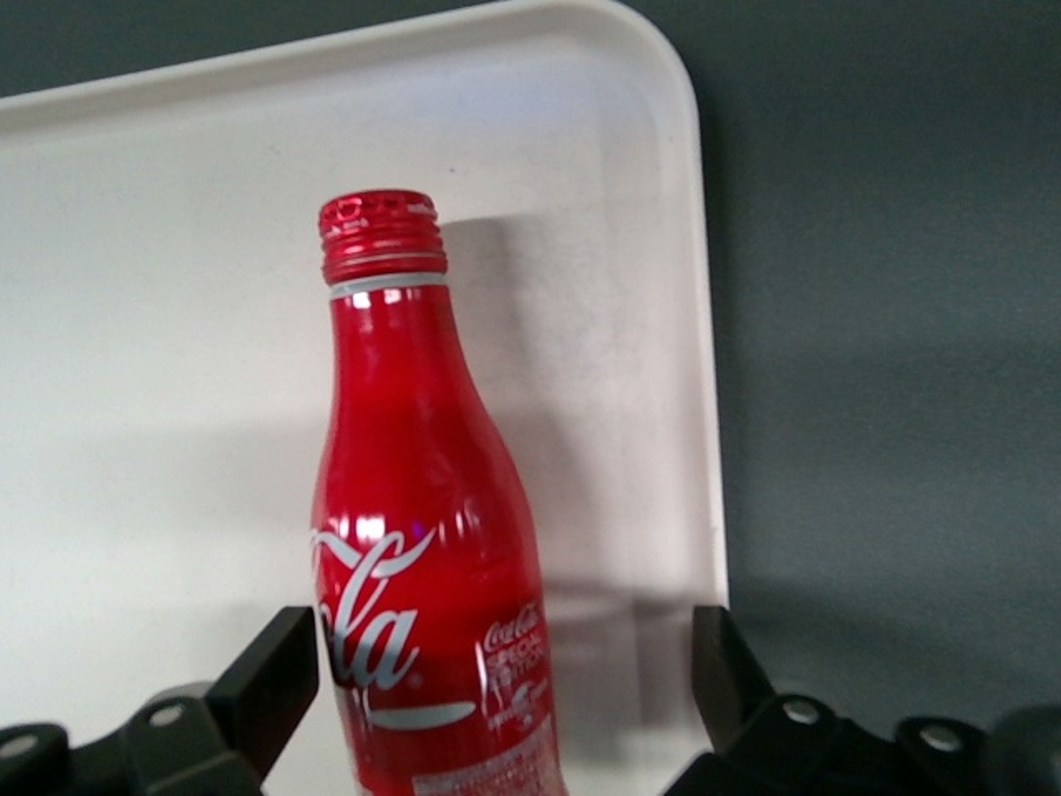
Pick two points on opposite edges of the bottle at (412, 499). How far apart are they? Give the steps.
Physical size ≈ 4.7 cm
Edges: (313, 512), (522, 486)
Size in pixels = √((522 - 313)² + (512 - 486)²) = 211 px
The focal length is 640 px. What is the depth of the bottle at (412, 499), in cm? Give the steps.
Depth = focal length · physical size / size in pixels = 640 · 4.7 / 211 = 14.3 cm
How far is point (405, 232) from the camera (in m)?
0.141
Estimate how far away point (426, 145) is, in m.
0.177
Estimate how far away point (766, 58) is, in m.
0.161
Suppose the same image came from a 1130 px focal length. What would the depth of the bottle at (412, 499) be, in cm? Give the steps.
Depth = focal length · physical size / size in pixels = 1130 · 4.7 / 211 = 25.2 cm
